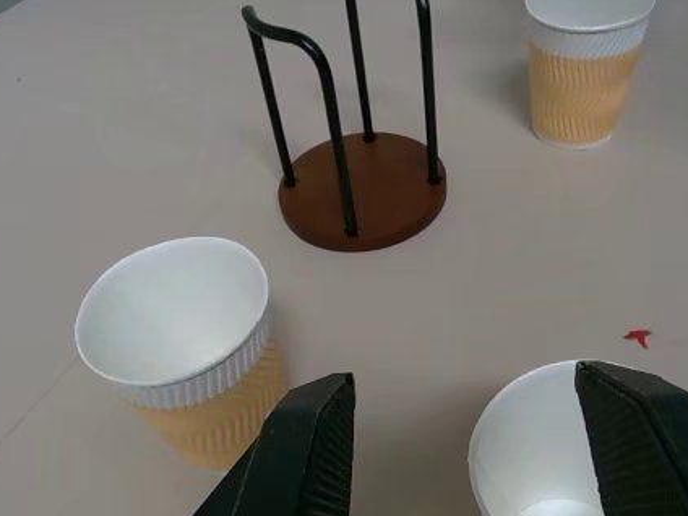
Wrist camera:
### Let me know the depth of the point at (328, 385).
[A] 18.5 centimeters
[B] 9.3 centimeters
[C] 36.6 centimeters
B

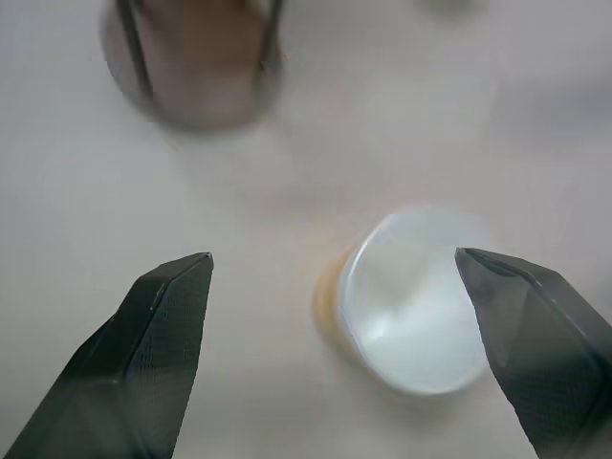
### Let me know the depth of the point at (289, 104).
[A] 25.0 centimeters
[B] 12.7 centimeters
A

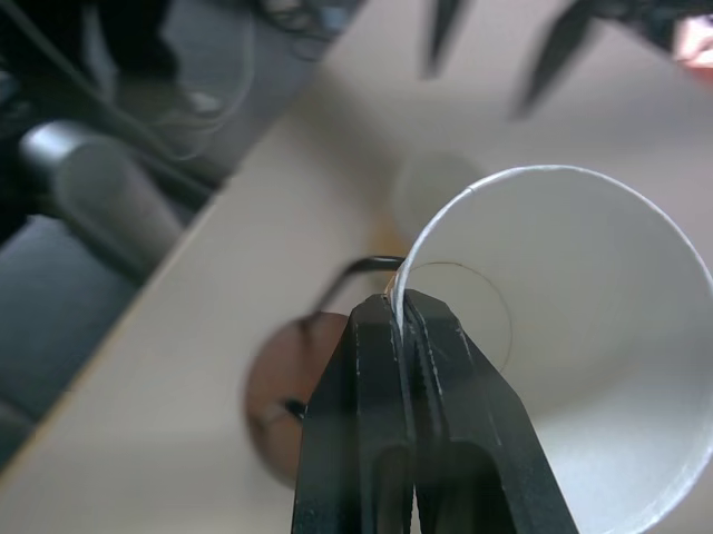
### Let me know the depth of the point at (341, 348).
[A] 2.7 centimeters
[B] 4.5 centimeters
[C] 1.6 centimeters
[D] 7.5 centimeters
D

